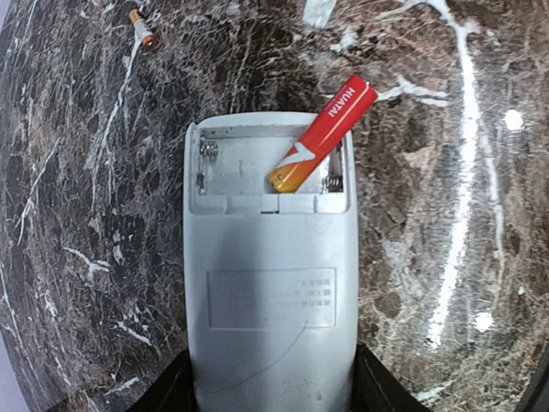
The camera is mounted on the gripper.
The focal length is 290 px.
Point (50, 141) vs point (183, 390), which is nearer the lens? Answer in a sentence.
In the comparison between point (50, 141) and point (183, 390), the closer to the camera is point (183, 390).
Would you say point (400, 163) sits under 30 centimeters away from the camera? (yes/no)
Yes.
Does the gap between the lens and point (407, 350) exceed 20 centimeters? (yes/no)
No.
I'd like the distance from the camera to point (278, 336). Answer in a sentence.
The camera is separated from point (278, 336) by 8.0 centimeters.
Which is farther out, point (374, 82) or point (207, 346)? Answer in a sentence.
Given point (374, 82) and point (207, 346), the farther one from the lens is point (374, 82).
